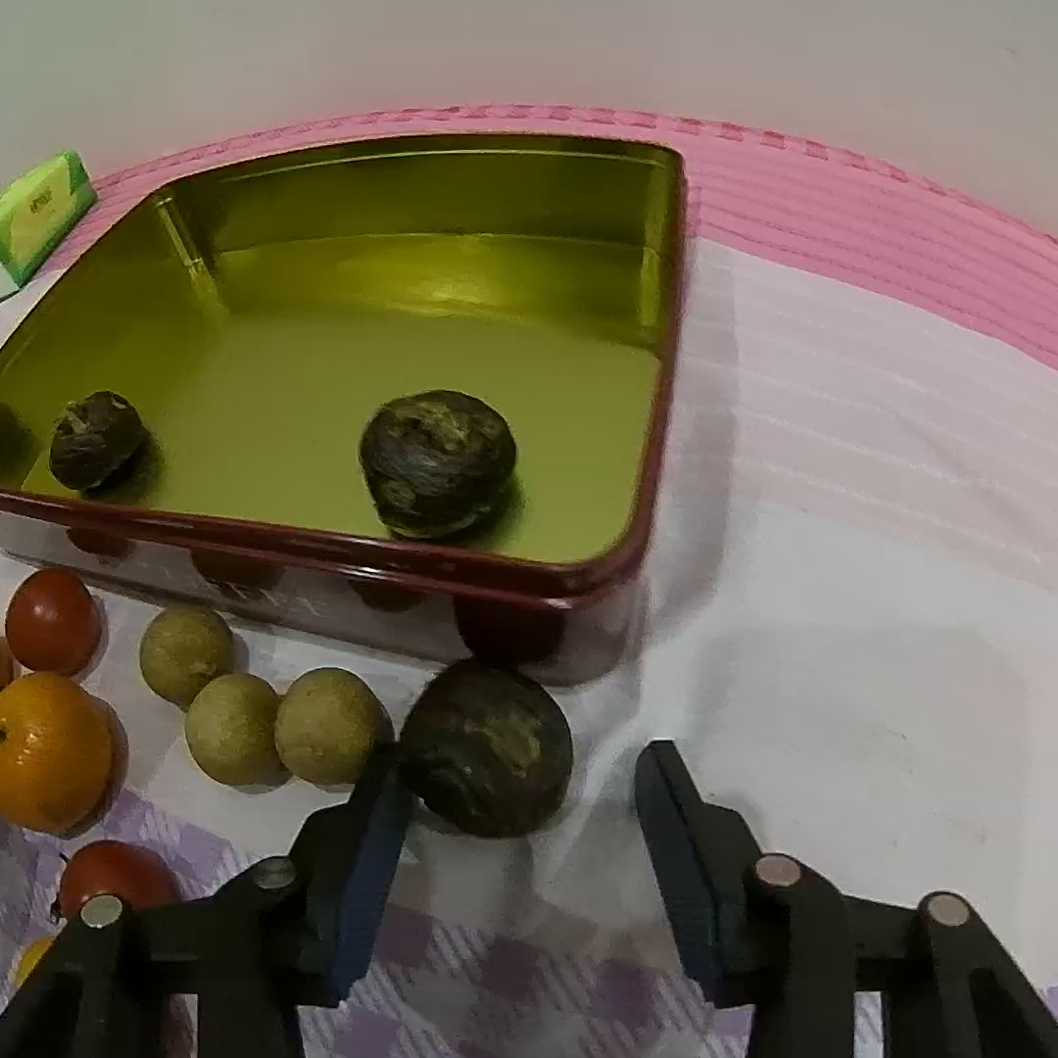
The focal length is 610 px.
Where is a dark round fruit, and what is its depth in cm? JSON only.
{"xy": [435, 453], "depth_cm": 13.6}
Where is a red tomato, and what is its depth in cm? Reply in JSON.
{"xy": [120, 869], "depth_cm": 10.3}
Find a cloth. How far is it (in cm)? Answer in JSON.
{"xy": [974, 621], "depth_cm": 13.3}
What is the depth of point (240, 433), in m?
0.18
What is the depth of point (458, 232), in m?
0.21
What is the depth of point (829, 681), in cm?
13.1
